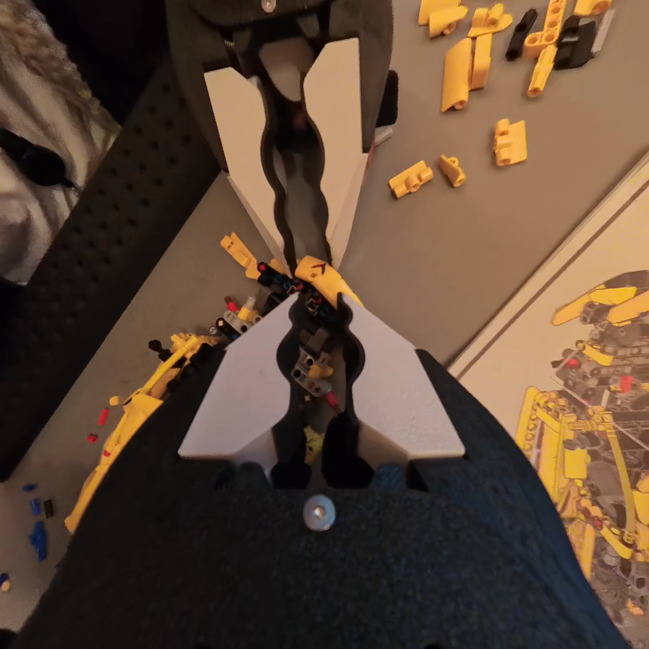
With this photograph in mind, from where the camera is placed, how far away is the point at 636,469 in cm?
12.2

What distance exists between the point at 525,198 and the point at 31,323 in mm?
423

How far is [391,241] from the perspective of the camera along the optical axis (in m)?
0.18

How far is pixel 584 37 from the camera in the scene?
14.9 cm

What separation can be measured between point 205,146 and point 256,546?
0.881 ft

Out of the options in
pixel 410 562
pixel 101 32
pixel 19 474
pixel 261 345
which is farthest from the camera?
pixel 19 474

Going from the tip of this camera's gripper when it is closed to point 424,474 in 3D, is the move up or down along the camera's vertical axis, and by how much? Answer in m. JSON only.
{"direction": "down", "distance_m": 0.048}

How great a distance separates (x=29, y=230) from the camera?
0.25 metres

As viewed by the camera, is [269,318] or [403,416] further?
[269,318]

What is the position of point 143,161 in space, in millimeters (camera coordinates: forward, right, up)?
(235, -156, 141)

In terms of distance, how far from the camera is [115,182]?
0.797 feet

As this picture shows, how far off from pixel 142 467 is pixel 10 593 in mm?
434

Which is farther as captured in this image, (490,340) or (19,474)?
(19,474)

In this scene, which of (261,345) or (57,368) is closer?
(261,345)

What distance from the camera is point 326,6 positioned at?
0.11 metres

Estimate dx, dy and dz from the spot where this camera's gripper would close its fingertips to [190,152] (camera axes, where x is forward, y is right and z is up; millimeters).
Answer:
(71, -110, 126)

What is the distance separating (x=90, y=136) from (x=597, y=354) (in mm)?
429

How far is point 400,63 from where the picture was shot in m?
0.19

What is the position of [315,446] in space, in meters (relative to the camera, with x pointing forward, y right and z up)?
(0.167, -0.006, -0.075)

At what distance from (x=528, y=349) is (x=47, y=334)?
39.3 cm

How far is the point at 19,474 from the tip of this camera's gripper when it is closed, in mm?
399

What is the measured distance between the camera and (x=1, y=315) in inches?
10.90

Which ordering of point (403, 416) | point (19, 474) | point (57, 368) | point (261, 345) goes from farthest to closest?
point (19, 474) > point (57, 368) > point (261, 345) > point (403, 416)

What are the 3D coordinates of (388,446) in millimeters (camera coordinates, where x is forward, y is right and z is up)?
(65, 15, -29)

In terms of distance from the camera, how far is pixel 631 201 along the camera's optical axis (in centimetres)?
13.3

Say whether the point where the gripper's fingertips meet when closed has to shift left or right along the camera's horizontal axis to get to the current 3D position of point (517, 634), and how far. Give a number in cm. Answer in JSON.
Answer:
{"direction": "right", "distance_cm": 2.7}

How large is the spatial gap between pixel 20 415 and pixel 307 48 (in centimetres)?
39.7
